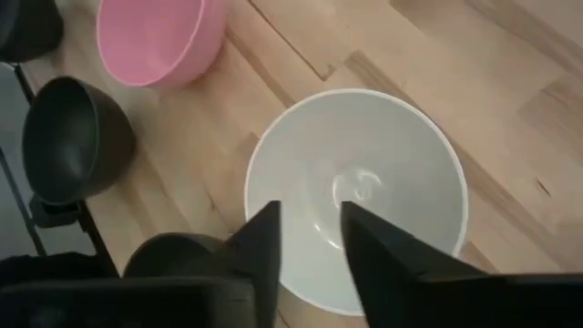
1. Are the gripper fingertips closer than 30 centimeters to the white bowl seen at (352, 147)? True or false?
True.
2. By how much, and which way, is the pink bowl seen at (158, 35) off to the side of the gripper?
Left 16.6 centimeters.
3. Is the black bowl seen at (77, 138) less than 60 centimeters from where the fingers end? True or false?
True.
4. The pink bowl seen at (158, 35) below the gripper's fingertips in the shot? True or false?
False.
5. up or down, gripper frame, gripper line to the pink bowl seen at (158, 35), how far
Up 7.5 centimeters.
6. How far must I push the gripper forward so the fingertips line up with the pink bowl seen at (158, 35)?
27.8 centimeters.
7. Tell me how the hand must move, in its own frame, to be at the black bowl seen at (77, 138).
Left 29.9 centimeters, down 5.2 centimeters, forward 28.6 centimeters.
